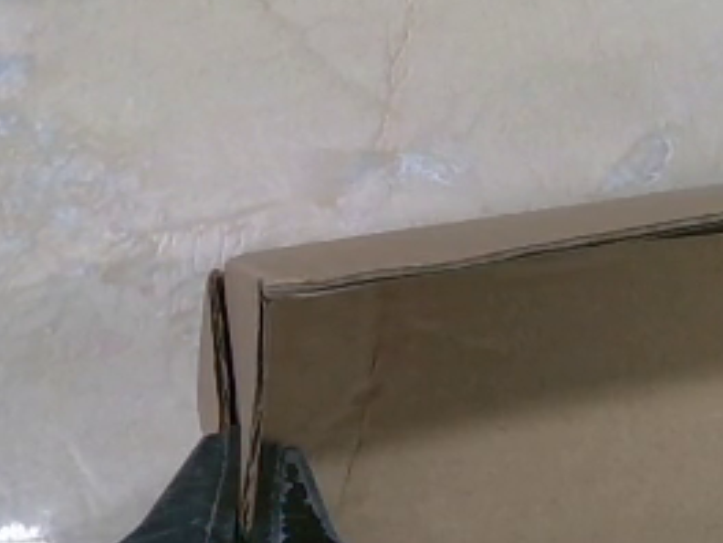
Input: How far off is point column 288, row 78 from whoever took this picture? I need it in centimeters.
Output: 37.1cm
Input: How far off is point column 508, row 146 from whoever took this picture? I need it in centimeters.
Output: 37.3cm
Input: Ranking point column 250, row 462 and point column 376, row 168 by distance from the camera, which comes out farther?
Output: point column 376, row 168
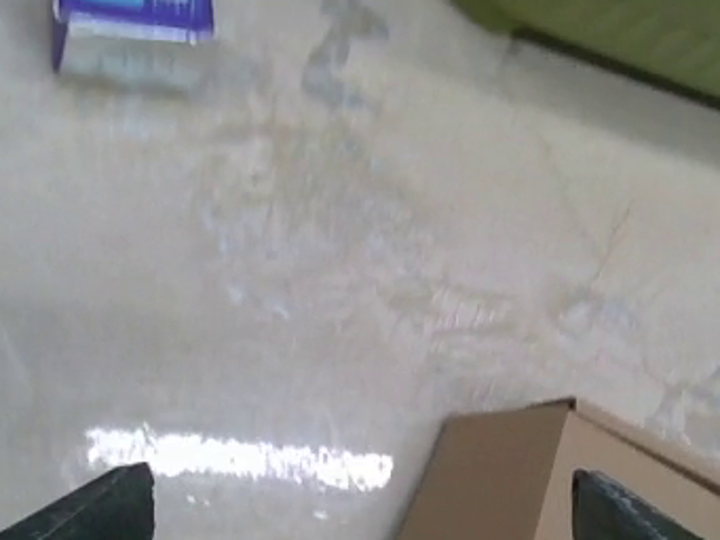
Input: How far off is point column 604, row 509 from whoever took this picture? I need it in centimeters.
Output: 12.0cm
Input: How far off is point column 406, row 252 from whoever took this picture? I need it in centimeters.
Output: 33.0cm
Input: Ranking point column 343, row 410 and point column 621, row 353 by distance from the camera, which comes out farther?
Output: point column 621, row 353
